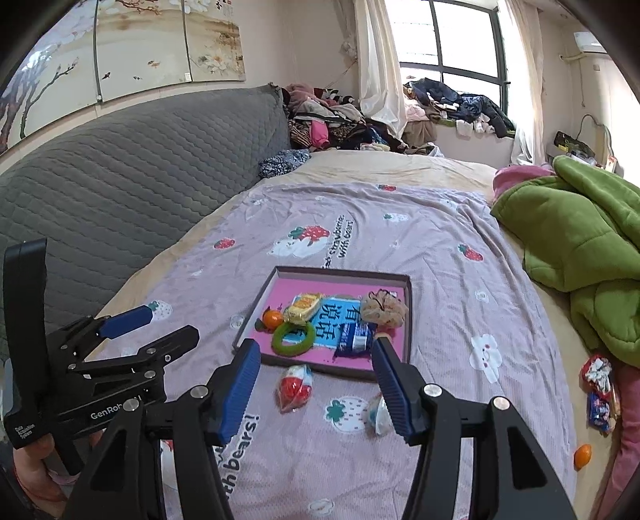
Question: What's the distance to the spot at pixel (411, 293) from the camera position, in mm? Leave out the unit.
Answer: 452

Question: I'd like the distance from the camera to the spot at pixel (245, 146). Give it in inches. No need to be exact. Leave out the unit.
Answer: 46

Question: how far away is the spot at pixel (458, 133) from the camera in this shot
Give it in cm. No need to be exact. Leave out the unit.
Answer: 198

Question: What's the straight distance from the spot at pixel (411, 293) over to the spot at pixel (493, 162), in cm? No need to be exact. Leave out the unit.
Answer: 273

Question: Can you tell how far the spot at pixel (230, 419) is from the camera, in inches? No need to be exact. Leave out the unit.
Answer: 3

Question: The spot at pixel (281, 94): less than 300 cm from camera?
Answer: Yes

